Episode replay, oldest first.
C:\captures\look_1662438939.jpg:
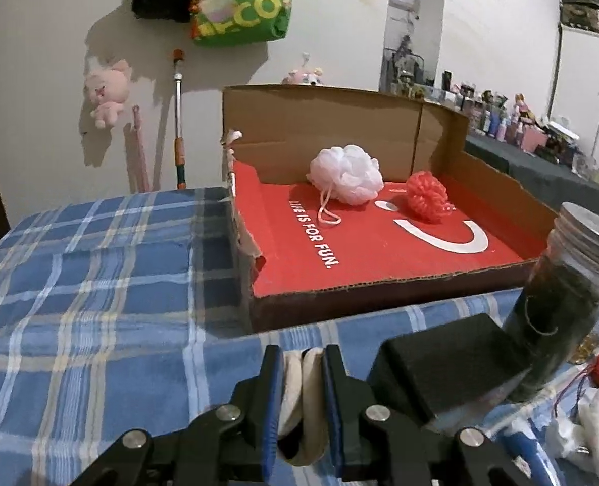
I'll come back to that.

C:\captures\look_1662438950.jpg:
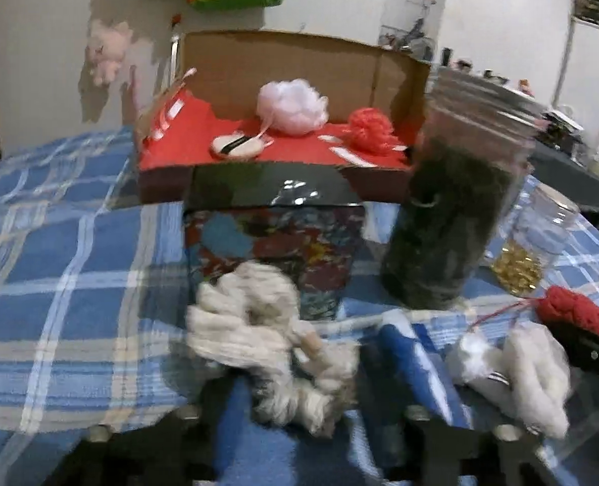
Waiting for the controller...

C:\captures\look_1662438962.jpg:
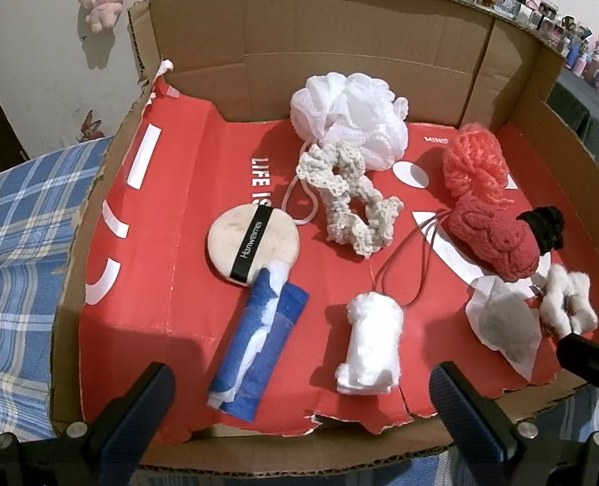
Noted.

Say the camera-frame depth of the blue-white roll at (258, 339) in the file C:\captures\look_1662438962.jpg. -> 134 millimeters
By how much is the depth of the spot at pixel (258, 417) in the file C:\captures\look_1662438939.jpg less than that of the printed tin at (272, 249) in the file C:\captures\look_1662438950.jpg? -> 46 millimeters
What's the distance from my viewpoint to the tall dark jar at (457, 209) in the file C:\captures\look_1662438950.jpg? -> 132 millimeters
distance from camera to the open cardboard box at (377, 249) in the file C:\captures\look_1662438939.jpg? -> 292 millimeters
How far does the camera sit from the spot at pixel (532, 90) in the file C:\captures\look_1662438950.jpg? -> 1297 millimeters
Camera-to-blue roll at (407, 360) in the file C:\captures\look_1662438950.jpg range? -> 119 millimeters
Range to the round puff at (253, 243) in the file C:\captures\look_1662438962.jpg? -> 174 millimeters
